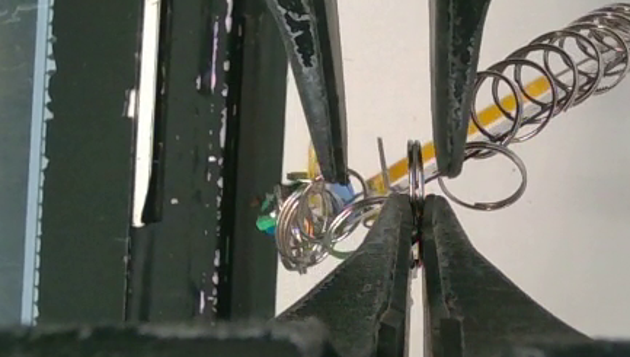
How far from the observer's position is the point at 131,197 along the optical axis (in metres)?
0.456

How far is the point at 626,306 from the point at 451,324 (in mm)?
426

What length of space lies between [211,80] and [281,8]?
339mm

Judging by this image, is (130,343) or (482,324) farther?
(482,324)

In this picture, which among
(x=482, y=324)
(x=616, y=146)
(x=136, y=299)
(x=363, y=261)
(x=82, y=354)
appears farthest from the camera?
(x=136, y=299)

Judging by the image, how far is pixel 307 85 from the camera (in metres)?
0.128

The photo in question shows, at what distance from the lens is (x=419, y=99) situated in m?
0.438

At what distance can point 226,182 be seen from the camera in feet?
1.490

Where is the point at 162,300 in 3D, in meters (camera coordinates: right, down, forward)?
(-0.102, 0.083, 0.461)

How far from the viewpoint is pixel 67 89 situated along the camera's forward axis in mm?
455

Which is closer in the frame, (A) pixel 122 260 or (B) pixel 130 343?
(B) pixel 130 343

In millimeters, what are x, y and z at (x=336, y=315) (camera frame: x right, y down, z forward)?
(3, 17, 82)

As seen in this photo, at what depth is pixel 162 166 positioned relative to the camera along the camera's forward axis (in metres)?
0.455

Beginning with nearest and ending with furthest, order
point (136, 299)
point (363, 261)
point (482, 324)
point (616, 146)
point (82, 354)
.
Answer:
1. point (82, 354)
2. point (482, 324)
3. point (363, 261)
4. point (616, 146)
5. point (136, 299)

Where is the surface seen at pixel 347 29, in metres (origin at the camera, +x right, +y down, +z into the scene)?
(0.023, -0.105, 0.440)

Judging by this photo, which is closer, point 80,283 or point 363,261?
point 363,261

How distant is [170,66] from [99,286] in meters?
0.157

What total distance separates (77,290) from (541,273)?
323 millimetres

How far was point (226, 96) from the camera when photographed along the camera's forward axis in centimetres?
44.9

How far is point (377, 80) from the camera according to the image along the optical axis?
17.33 inches

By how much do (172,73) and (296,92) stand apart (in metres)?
0.085

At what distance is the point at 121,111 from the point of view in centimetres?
45.3

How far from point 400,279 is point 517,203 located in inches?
14.45
